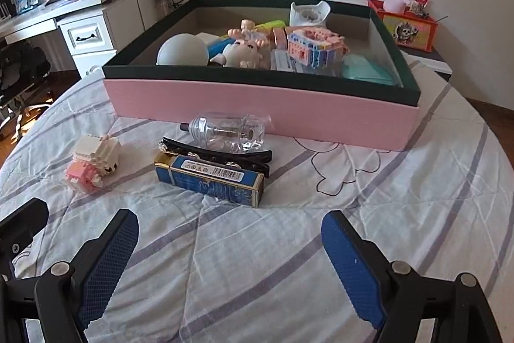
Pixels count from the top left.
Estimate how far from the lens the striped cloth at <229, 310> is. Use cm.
12.6 cm

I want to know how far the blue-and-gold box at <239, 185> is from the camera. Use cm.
17.0 cm

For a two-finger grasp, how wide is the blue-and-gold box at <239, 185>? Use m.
0.022 m

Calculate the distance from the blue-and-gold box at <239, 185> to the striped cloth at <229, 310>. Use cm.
7.7 cm

